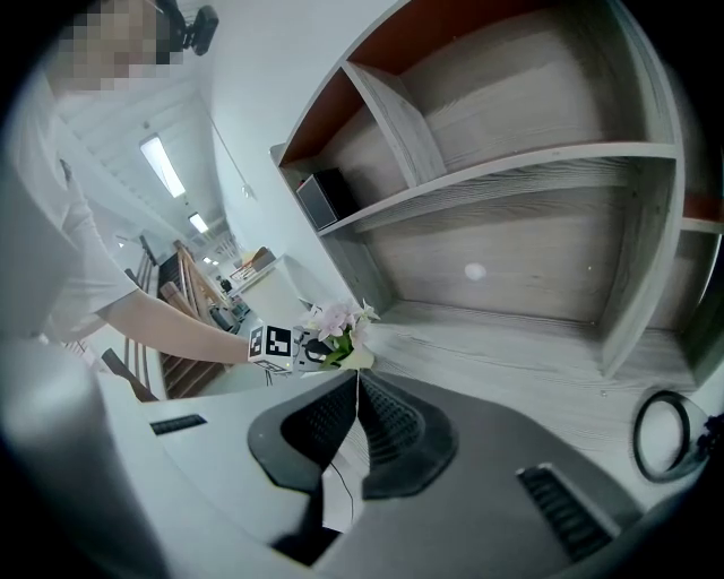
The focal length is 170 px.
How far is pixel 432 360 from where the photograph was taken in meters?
0.360

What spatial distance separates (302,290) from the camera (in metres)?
1.796

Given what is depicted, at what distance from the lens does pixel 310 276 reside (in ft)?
4.310

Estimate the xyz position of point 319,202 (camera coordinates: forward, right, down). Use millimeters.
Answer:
(364, -98, -196)

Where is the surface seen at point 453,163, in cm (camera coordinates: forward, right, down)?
(24.6, 16.3, -22.4)

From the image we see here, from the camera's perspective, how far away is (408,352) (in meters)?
0.412

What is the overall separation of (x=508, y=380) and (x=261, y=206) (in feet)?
5.205

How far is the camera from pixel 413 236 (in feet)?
1.366

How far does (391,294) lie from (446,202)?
388 mm

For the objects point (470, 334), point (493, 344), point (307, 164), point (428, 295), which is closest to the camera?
point (493, 344)

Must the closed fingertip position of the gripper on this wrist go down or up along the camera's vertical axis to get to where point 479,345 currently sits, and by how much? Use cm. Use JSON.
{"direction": "down", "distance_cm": 7.5}

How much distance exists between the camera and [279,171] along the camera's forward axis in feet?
1.192

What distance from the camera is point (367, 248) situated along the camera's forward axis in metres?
0.546

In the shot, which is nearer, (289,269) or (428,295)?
(428,295)

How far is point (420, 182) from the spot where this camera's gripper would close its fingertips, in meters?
0.233

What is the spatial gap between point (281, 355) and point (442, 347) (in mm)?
351

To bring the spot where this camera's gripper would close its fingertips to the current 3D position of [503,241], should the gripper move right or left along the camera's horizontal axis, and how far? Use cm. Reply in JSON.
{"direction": "right", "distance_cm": 28.4}

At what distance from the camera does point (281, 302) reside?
1083 millimetres

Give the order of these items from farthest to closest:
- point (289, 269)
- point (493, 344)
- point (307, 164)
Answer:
1. point (289, 269)
2. point (307, 164)
3. point (493, 344)

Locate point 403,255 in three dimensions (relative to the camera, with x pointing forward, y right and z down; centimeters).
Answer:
(47.8, 11.8, -9.5)

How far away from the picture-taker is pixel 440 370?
0.330 m

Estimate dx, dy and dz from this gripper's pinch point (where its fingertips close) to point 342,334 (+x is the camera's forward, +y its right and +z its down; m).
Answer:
(0.258, -0.036, 0.048)

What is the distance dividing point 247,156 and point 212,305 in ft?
10.053

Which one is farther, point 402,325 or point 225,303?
point 225,303

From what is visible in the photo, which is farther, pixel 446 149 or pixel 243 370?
pixel 243 370

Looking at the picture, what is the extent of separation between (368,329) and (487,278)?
0.384m

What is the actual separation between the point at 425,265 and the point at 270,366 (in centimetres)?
43.5
